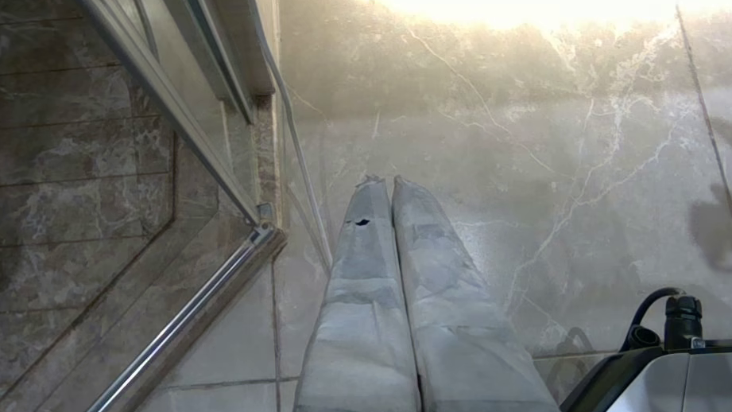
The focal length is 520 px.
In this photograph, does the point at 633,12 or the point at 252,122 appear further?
the point at 633,12

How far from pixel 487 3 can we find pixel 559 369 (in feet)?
1.608

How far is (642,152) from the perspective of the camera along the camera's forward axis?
676mm

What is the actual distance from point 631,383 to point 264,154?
438mm

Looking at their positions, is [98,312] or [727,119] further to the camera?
[727,119]

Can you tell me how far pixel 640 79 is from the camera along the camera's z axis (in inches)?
27.81

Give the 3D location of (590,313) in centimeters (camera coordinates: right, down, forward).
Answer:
(25.9, 12.7, 61.2)

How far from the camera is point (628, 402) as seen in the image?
14.49 inches

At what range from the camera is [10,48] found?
65.6 centimetres

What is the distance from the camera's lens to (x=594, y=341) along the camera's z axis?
602mm

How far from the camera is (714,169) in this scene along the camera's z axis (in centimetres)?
67.3

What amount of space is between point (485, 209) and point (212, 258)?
0.332 meters

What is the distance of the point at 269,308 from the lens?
587 millimetres

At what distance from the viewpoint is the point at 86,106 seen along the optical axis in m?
0.637

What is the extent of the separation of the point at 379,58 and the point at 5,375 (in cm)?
58.1

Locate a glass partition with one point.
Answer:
[33,167]

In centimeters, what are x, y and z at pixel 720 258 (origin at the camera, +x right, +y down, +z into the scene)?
(42.5, 6.4, 64.0)

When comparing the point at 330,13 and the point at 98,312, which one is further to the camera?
the point at 330,13
